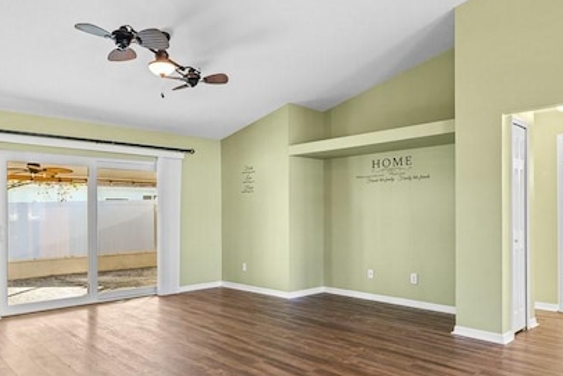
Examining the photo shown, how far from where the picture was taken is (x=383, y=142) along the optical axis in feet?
18.4

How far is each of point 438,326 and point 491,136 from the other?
7.03ft

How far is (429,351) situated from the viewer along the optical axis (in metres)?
4.18

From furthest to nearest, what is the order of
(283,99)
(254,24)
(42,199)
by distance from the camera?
(283,99) > (42,199) > (254,24)

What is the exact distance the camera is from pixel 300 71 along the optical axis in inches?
224

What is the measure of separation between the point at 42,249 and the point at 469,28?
5726 mm

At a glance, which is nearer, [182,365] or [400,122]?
[182,365]

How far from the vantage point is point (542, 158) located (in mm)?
6092

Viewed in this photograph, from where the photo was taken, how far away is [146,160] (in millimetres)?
6621

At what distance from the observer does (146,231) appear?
22.1 ft

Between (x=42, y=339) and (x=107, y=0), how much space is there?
335 cm

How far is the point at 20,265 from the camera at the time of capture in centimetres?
528

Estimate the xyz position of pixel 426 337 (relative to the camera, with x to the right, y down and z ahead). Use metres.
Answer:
(1.47, 1.56, 4.64)

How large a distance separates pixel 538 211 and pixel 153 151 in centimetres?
538

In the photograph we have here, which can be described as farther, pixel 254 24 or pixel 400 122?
pixel 400 122

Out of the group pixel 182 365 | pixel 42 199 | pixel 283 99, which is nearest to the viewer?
pixel 182 365

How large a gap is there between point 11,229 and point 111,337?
218 cm

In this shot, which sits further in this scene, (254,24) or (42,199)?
(42,199)

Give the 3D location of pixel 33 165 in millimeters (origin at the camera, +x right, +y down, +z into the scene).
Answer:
(-3303, -300, 5418)

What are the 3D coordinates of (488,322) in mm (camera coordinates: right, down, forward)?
(2041, 1356, 4571)

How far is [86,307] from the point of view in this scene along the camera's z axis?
5.62 metres

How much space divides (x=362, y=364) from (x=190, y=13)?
3.51m

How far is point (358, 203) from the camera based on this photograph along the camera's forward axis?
22.4 feet
